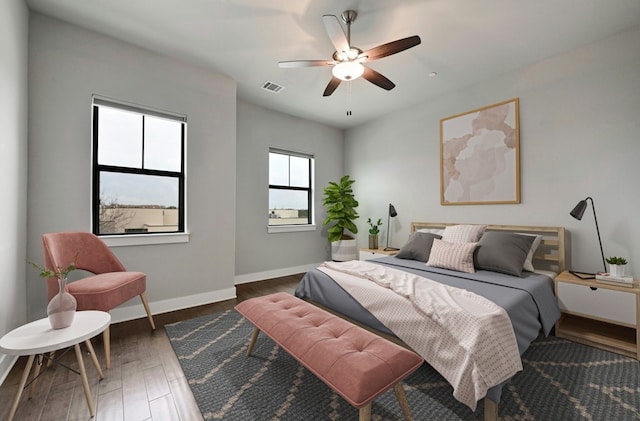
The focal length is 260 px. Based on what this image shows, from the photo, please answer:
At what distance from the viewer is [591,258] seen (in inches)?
106

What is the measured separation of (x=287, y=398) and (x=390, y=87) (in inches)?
109

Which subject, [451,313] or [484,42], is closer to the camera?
[451,313]

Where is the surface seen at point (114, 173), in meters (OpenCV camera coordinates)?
(-2.23, -0.40, 2.85)

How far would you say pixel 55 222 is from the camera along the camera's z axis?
2.45 meters

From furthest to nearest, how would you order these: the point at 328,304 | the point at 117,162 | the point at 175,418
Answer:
the point at 117,162 > the point at 328,304 > the point at 175,418

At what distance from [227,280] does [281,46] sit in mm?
2873

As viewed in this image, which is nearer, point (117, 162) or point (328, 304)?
point (328, 304)

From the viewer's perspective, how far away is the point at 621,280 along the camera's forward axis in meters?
2.21

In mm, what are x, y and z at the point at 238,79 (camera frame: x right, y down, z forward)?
(-1081, -1738, 3486)

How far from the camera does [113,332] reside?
2.52m

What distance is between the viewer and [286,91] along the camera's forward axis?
380 centimetres

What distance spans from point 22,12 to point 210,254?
2724 millimetres

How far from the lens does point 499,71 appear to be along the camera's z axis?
3.21 metres

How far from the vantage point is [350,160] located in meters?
5.41

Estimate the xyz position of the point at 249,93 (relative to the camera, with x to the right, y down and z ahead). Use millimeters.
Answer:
(-1050, -1743, 3914)

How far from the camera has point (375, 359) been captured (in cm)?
127

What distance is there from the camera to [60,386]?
174 cm

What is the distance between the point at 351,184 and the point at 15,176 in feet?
14.0

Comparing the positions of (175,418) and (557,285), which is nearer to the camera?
(175,418)

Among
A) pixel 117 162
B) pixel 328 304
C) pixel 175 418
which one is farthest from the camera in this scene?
pixel 117 162

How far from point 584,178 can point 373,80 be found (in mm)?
2427

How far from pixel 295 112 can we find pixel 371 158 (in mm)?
1625
